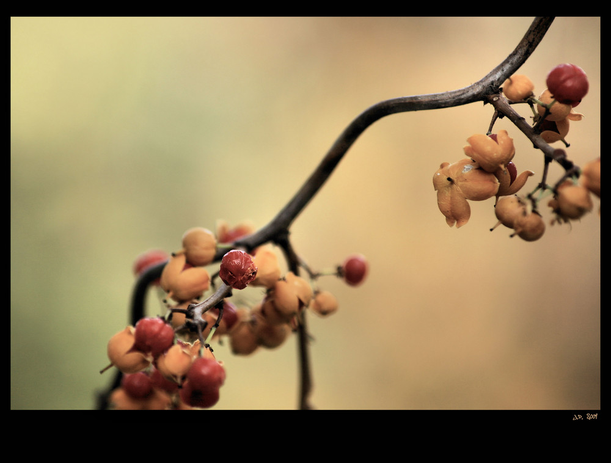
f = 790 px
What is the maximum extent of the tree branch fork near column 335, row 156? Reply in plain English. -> Somewhere around 10 cm.
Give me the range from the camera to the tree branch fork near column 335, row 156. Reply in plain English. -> Around 15 cm.
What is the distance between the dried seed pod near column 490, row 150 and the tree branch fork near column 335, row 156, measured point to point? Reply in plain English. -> About 3 cm.
